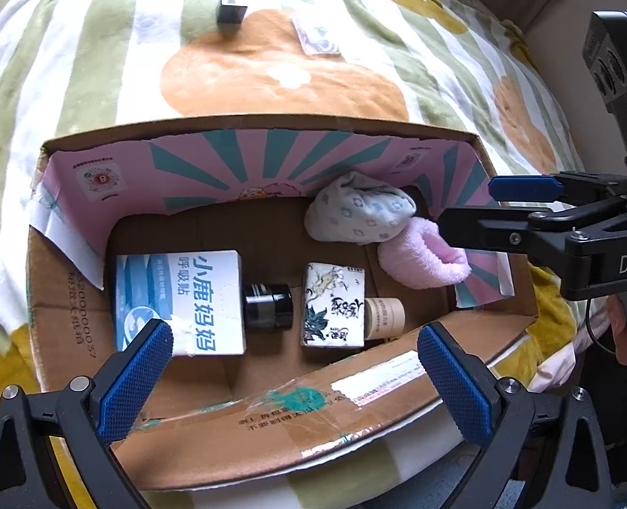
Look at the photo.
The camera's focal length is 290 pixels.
quick check: the blue-and-white carton at pixel (182,300) or the open cardboard box at pixel (343,429) closer to cam?
open cardboard box
distance from camera to the black jar at pixel (267,306)? [millimetres]
187
Give me the range from the camera to the spot at pixel (353,165). [millimetres]
208
Let me know the depth of the spot at pixel (300,182). [millimetres]
216
Is the tan tube at pixel (384,312) in front of the spot at pixel (390,9), as seen from the camera? Return a boolean.
True
How far away from the viewer does the illustrated packet at pixel (334,306) sit? [millimetres]
215
Compute the depth of the spot at pixel (478,186) in camera coordinates. [millimetres]
222
